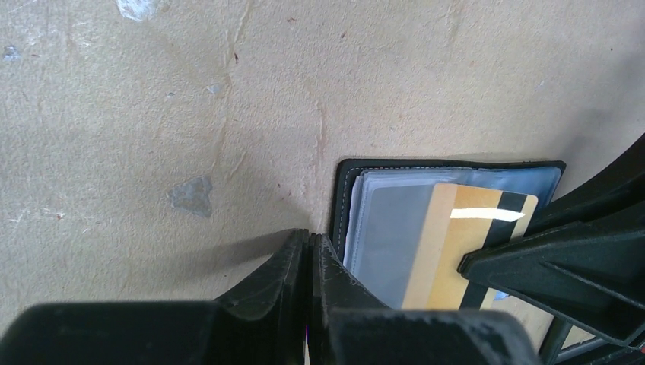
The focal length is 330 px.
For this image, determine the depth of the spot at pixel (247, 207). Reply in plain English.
The range from the camera to the spot at pixel (247, 207) is 13.7cm.
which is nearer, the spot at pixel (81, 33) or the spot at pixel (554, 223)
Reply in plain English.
From the camera's viewpoint, the closer of the spot at pixel (81, 33) and the spot at pixel (554, 223) is the spot at pixel (81, 33).
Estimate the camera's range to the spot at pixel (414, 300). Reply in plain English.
The distance from the camera to the spot at pixel (414, 300) is 18.5cm.
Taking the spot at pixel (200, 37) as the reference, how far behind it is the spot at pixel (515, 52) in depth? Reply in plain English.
With the spot at pixel (200, 37) set to zero depth, the spot at pixel (515, 52) sits at 5.6cm.
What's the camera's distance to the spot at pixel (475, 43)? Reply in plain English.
Judging by eye, the spot at pixel (475, 43) is 15.4cm from the camera.
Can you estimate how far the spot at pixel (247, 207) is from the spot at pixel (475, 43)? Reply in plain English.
The spot at pixel (247, 207) lies at a distance from the spot at pixel (475, 43) of about 13.0cm.
